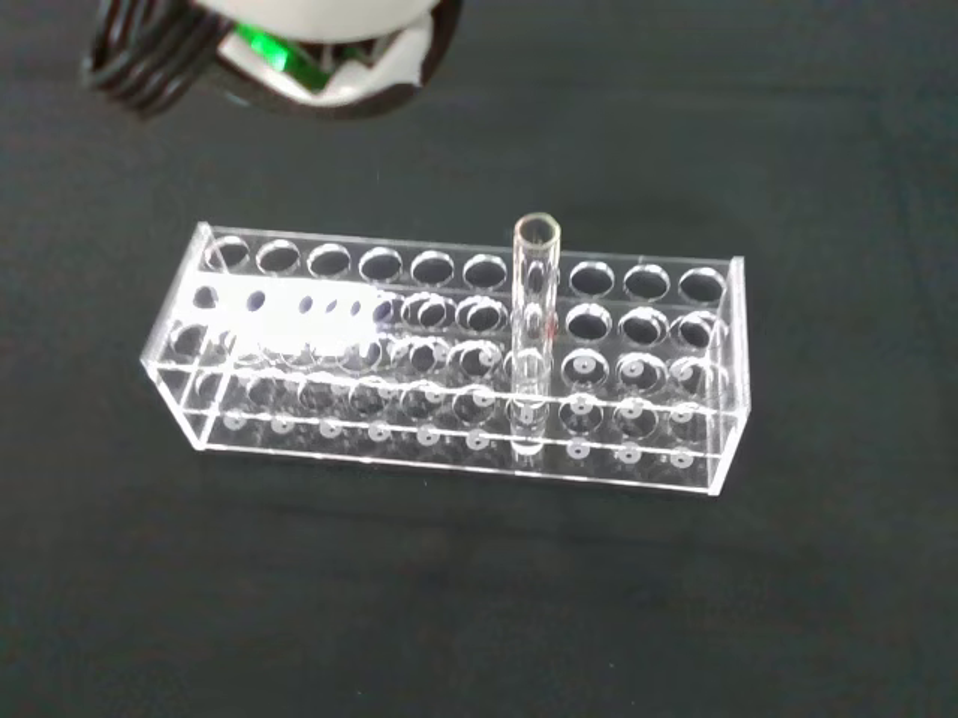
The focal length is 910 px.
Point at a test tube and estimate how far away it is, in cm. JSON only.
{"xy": [533, 329], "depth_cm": 36.2}
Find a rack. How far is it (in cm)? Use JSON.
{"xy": [448, 361], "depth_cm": 39.7}
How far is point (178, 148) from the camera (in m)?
0.566
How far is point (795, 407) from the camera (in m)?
0.443
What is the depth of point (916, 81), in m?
0.578
